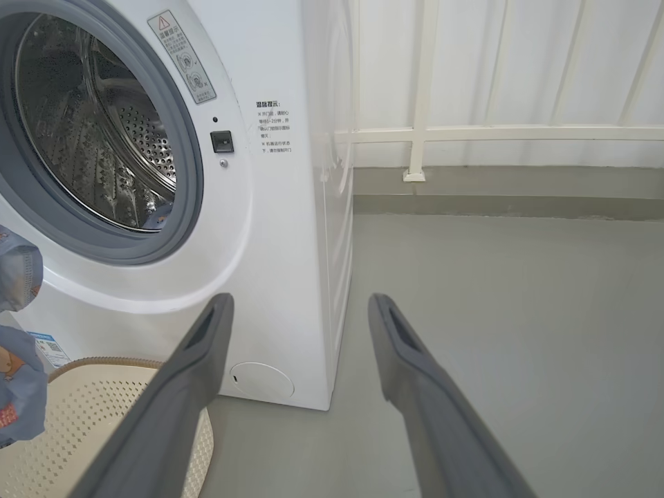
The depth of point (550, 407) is 54cm.
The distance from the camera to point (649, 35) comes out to 89cm.
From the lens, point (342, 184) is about 51cm away.
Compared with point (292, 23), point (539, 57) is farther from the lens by 70cm.
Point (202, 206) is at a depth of 36cm.
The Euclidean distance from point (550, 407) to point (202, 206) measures 58cm.
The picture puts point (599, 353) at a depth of 63cm.
